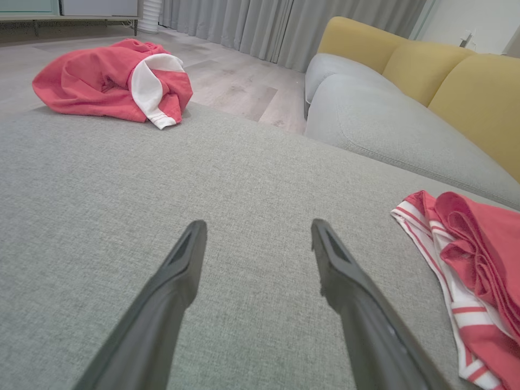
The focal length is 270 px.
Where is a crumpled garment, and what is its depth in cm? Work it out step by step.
Pixel: (111, 81)
Endpoints: (44, 68), (192, 91)
Apparent span = √((192 − 44)² + (91 − 68)²) = 150 px
Actual span ≈ 17.7 cm
Distance from the camera = focal length × actual span ÷ apparent span = 270 × 17.7 ÷ 150 = 31.9 cm
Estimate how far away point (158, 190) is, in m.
0.220
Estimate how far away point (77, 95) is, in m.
0.294
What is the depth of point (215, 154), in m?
0.288
